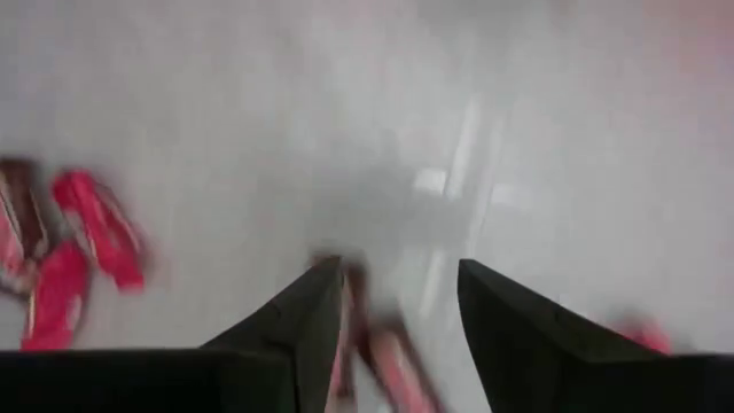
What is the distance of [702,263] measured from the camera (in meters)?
0.235

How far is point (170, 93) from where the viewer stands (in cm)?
23.8

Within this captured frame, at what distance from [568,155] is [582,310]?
0.331 ft

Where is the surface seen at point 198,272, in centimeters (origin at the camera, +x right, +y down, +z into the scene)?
(-11.2, 4.3, 24.6)

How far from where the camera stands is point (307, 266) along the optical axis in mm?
243

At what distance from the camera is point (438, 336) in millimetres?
244

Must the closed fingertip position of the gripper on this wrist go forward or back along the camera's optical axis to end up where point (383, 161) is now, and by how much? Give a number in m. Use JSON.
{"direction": "forward", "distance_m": 0.128}

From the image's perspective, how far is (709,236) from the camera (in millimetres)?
234

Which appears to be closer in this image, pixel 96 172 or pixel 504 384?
pixel 504 384

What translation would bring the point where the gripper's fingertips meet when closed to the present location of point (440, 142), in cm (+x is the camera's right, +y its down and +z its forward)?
(3.6, -6.0, 12.6)

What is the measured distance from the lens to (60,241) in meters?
0.235

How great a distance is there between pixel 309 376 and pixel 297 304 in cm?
1.4

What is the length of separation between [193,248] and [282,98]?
115 millimetres

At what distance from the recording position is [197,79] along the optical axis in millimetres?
237

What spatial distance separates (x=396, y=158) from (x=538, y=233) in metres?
0.103

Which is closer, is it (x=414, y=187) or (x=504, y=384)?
(x=504, y=384)

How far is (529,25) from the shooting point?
22.9 centimetres

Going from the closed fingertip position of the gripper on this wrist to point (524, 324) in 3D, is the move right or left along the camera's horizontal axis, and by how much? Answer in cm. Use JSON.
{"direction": "right", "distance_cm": 1.9}

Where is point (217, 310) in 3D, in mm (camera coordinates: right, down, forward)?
(-100, 69, 247)

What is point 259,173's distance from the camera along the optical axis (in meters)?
0.240

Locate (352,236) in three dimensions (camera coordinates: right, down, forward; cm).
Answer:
(-1.0, 1.9, 24.1)

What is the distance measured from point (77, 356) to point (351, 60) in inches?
8.91

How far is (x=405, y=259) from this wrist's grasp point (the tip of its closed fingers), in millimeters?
134

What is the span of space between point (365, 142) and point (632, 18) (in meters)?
0.182
